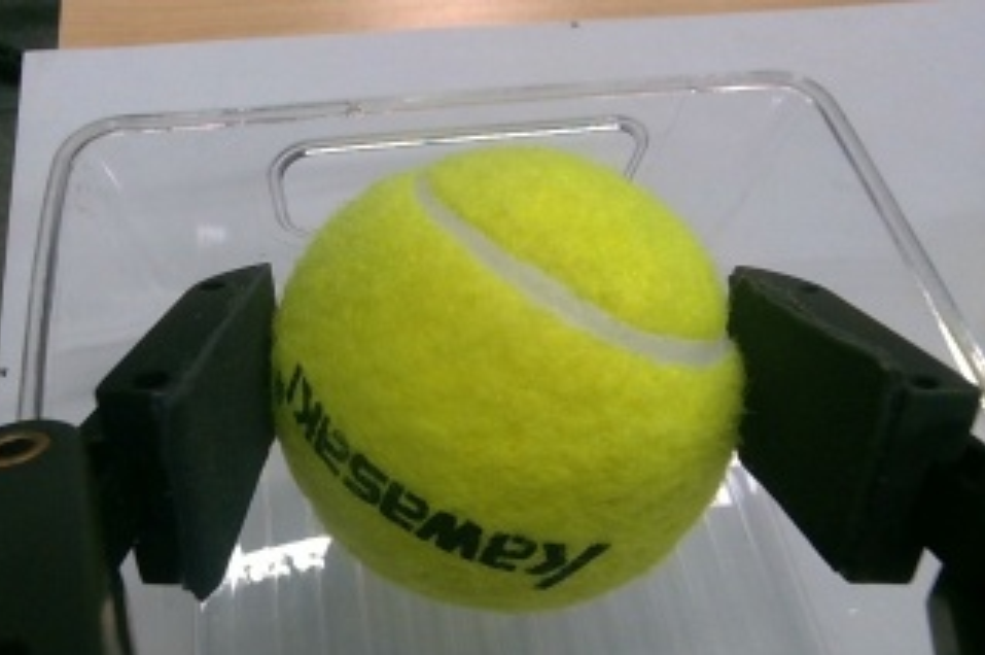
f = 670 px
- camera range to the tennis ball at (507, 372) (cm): 8.1
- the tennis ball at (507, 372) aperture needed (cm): 6.7
